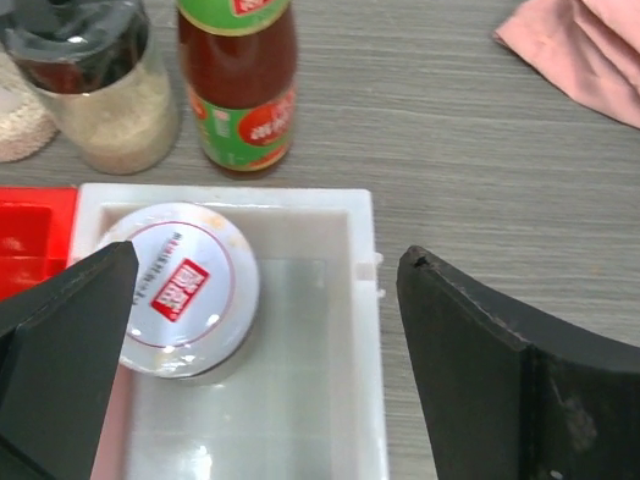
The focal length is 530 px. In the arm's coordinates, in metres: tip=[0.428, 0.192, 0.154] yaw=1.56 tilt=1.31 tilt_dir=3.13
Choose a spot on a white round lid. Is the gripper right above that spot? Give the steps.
White round lid: at (197, 285)
Where the gripper would land: (265, 295)
Offset right in the picture: about -0.023 m
Offset up in the picture: about 0.003 m
Picture right, in the arm's axes = (cos(yaw), sin(yaw)) = (cos(1.56), sin(1.56)) = (0.011, 1.000)
Picture up, in the arm's axes = (-sin(yaw), cos(yaw)) = (-1.000, 0.011)
Move = offset right * picture right + offset up * picture up = -0.023 * (0.011, 1.000) + 0.003 * (-1.000, 0.011) = (-0.003, -0.023) m
Goal = tip + move = (0.428, 0.192) + (-0.003, -0.023) = (0.425, 0.169) m
Length of the move = sqrt((-0.003)^2 + (-0.023)^2) = 0.023 m
Lined up (within 0.02 m)? 0.023 >= 0.02, so no
